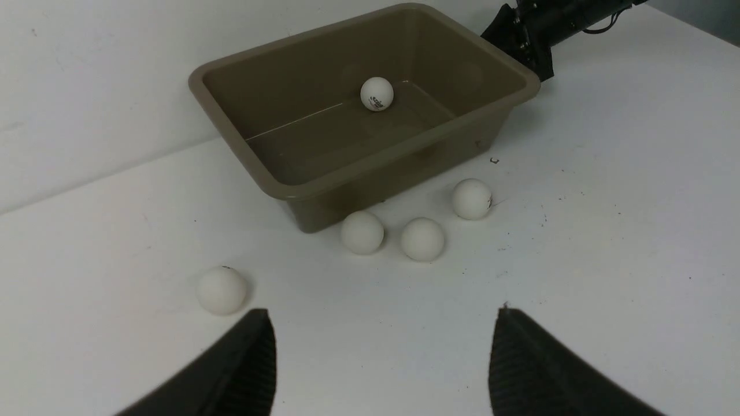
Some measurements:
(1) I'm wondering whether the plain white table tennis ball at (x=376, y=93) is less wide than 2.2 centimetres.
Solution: nope
